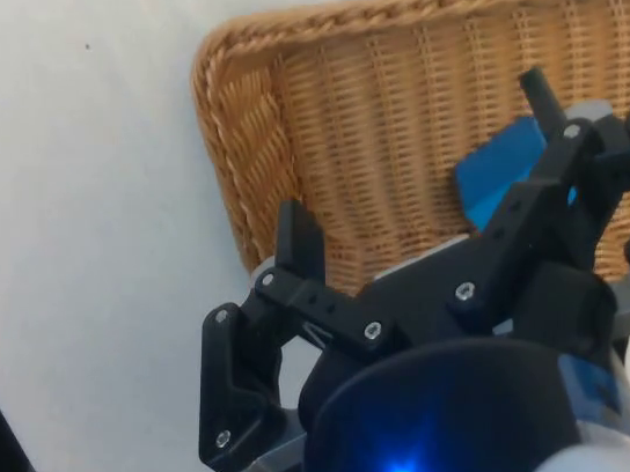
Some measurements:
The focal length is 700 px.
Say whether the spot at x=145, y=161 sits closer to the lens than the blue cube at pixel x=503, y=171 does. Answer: no
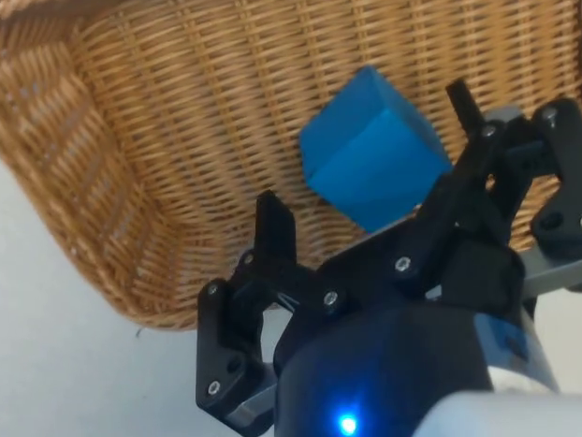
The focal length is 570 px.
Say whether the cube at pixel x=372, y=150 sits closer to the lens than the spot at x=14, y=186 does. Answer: yes
